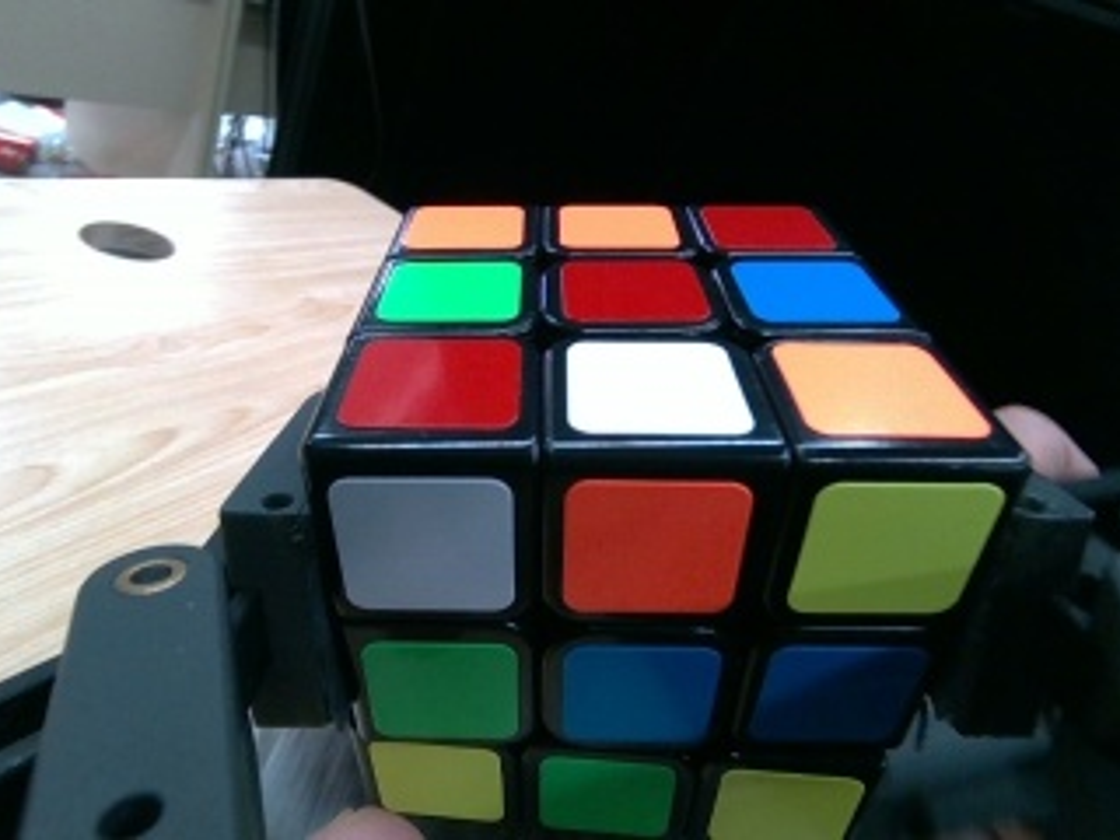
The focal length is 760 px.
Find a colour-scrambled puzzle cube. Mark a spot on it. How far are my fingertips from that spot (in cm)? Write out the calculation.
Where the fingertips would meet: pixel (602, 433), depth ≈ 11.2 cm
Colour-scrambled puzzle cube: pixel (666, 470), depth ≈ 6.8 cm
Ahead = object depth − fingertip depth = 6.8 − 11.2 = -4.4 cm
Right of the fingertips ≈ 0.2 cm
Down from the fingertips ≈ 0.3 cm
Distance = √(ahead² + right² + down²) = √((-4.4)² + 0.2² + 0.3²) = 4.4 cm
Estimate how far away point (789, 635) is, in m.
0.077
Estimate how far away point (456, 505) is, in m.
0.071
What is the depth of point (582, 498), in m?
0.070
